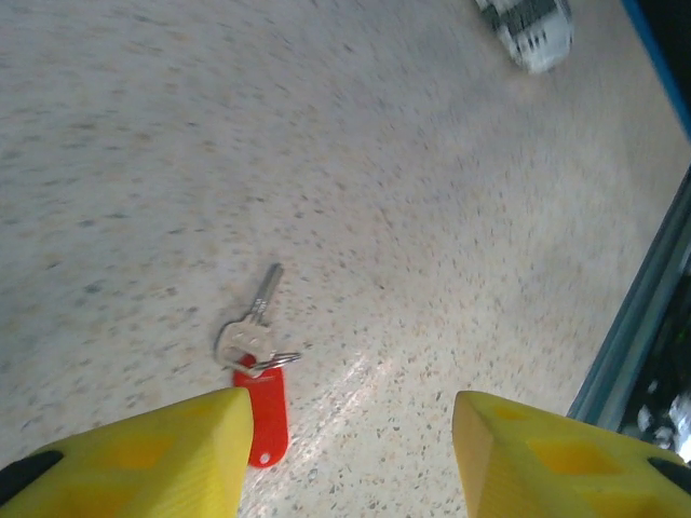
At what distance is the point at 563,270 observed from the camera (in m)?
0.32

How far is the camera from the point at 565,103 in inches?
14.29

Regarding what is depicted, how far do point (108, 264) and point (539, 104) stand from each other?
13.15 inches

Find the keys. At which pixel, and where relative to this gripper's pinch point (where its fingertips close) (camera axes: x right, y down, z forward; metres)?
(255,317), offset (-0.043, -0.007, 0.101)

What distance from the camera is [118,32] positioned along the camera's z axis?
0.597 ft

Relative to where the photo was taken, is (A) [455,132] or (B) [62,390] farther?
(A) [455,132]

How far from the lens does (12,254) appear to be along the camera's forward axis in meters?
0.15

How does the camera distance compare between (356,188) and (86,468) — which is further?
(356,188)

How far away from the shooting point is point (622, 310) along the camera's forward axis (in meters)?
0.36

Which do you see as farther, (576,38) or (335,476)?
(576,38)

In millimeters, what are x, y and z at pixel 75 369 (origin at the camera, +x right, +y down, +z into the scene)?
(-101, 42, 156)

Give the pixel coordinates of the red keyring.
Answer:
[265, 417]

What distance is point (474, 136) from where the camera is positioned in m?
0.29

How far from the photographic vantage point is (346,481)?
204 millimetres

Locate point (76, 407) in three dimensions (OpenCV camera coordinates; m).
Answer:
(-0.100, 0.055, 0.154)

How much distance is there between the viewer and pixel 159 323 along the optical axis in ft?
0.57

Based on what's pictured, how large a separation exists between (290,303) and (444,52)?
21.0cm

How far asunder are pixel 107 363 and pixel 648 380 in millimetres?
409

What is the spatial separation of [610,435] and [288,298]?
153 mm
